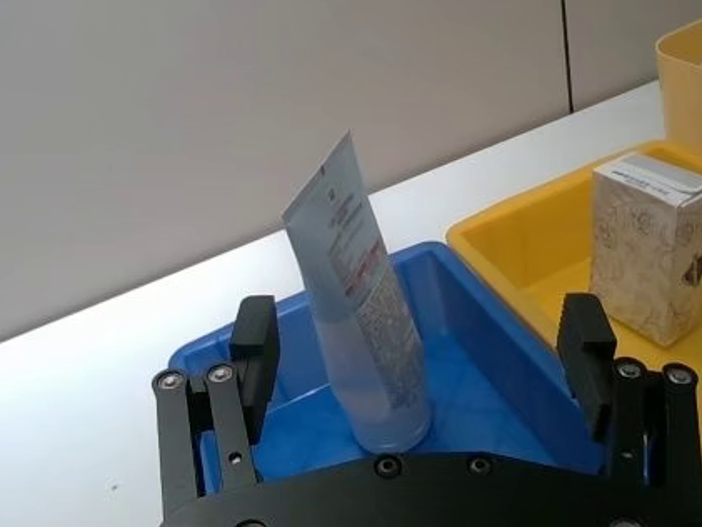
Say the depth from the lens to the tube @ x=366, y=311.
about 27.3 centimetres
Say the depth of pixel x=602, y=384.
about 15.0 centimetres
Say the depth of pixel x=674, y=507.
about 11.0 centimetres
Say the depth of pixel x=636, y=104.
about 62.6 centimetres
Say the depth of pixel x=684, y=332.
about 35.6 centimetres
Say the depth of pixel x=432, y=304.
about 38.4 centimetres
